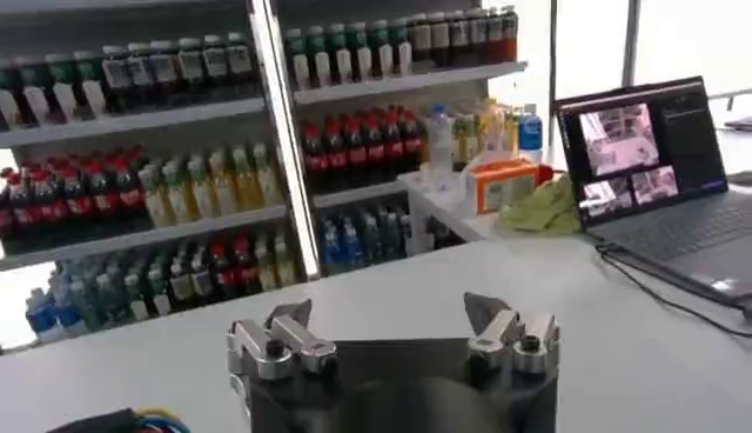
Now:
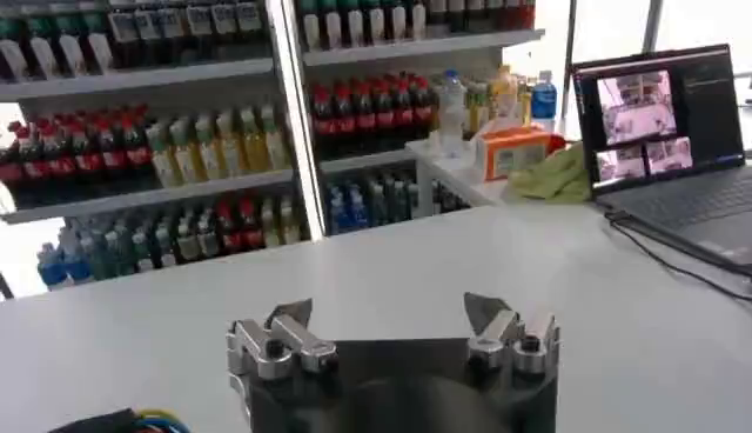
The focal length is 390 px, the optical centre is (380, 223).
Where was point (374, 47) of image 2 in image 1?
[363, 84]
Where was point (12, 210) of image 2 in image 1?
[2, 256]
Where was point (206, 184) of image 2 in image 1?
[199, 222]
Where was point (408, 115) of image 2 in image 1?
[398, 148]
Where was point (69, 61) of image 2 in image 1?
[63, 108]
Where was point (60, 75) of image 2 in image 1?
[52, 122]
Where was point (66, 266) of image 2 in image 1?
[55, 311]
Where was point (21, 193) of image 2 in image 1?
[12, 239]
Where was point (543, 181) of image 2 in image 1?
[533, 214]
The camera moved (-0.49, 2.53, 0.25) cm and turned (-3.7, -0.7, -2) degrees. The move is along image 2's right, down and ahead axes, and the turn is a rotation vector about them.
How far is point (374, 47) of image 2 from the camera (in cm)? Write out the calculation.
Same point in image 1: (363, 84)
Lens distortion: small
Without the rotation = (363, 84) rotated by (3.7, 0.7, 2) degrees = (373, 55)
Shift in y = 55 - 47 = 8 px, too small to triangulate
Depth ≈ 128.0 cm
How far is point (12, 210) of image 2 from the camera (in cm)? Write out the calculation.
Same point in image 1: (2, 256)
Lens distortion: small
Without the rotation = (2, 256) rotated by (3.7, 0.7, 2) degrees = (12, 218)
Shift in y = 218 - 210 = 8 px, too small to triangulate
Depth ≈ 121.4 cm
